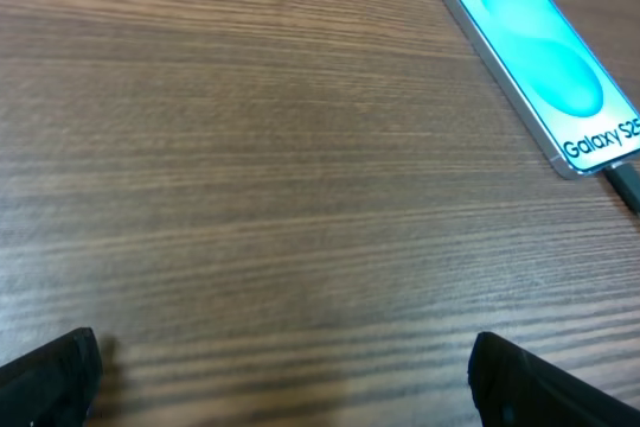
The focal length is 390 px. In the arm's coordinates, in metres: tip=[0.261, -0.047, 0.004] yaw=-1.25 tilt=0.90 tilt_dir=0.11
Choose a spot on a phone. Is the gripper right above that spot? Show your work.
Phone: pixel (587, 125)
Where the gripper would land: (271, 356)
Offset right in the picture ~ 0.152 m
Offset up in the picture ~ 0.108 m
Picture right, in the arm's axes = (cos(yaw), sin(yaw)) = (cos(-1.25), sin(-1.25)) = (0.315, -0.949)
Picture up, in the arm's axes = (-sin(yaw), cos(yaw)) = (0.949, 0.315)
Move = offset right * picture right + offset up * picture up = 0.152 * (0.315, -0.949) + 0.108 * (0.949, 0.315) = (0.150, -0.110) m
Goal = tip + move = (0.261, -0.047) + (0.150, -0.110) = (0.411, -0.157) m
Length of the move = sqrt(0.150**2 + (-0.110)**2) = 0.186 m
Lined up (within 0.02 m)? 0.186 >= 0.02, so no
